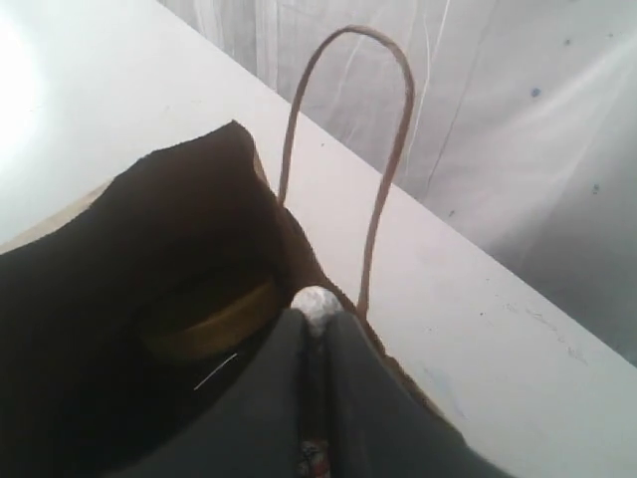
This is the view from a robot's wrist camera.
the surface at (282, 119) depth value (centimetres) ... 69.2
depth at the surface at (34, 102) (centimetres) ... 69.2
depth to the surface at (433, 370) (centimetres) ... 45.5
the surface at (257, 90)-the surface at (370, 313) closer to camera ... surface at (370, 313)
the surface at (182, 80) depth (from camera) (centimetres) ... 74.6
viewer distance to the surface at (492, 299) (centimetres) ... 50.8
